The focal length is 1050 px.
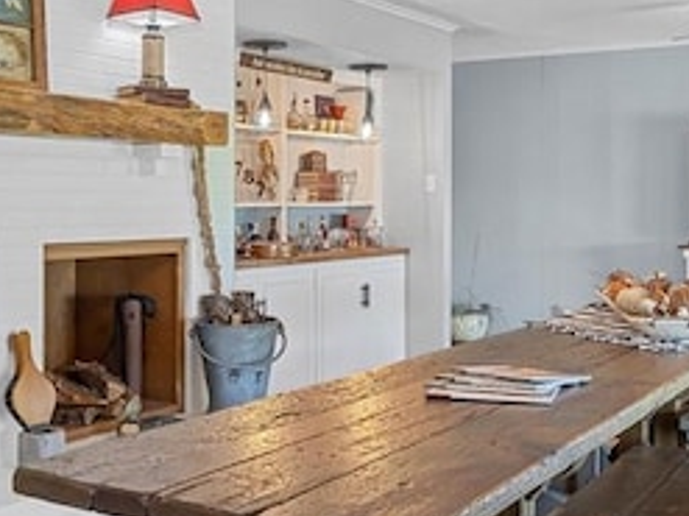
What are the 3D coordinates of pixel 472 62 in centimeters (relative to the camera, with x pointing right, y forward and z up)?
(100, 806, 152)

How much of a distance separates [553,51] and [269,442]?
6.37 m

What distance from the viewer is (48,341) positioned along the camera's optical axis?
4.22 m

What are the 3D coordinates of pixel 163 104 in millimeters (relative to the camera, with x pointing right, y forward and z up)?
(-680, 3953, 581)

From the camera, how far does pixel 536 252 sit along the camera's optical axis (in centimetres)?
787

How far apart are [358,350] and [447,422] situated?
421 centimetres

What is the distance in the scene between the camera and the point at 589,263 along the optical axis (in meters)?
7.65

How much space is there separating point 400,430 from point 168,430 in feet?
1.32

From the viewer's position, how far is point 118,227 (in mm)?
4005

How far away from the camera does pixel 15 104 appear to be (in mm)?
3332

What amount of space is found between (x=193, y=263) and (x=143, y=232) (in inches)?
12.0

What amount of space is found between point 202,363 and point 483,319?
3757 mm

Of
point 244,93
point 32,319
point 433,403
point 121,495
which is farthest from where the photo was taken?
point 244,93

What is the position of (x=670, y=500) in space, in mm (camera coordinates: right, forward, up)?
(829, 2647, -614)

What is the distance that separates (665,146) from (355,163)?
225 cm

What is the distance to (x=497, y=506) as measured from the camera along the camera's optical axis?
1500 mm

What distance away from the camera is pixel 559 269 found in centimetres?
778

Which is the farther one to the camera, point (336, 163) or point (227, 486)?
point (336, 163)

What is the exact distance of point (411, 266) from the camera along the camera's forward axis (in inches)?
259

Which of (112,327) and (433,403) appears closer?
(433,403)

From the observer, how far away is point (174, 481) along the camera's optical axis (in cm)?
155

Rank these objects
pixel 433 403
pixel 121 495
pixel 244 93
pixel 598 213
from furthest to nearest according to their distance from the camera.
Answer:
1. pixel 598 213
2. pixel 244 93
3. pixel 433 403
4. pixel 121 495

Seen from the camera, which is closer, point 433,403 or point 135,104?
point 433,403
